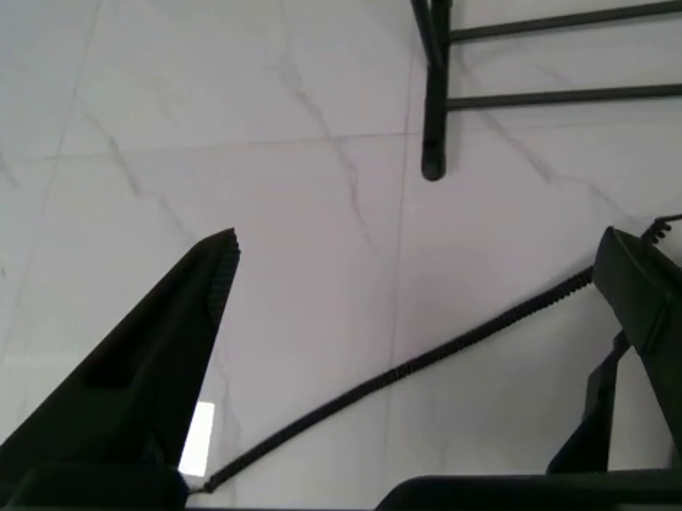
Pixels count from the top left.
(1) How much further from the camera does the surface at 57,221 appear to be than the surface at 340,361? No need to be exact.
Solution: approx. 27 centimeters
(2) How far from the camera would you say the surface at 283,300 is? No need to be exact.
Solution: approx. 83 centimeters
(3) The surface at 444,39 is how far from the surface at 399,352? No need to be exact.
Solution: approx. 57 centimeters
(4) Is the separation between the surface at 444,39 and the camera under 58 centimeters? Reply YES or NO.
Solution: NO
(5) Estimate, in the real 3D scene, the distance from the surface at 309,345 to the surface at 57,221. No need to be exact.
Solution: approx. 65 centimeters
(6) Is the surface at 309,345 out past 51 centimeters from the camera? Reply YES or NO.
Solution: YES
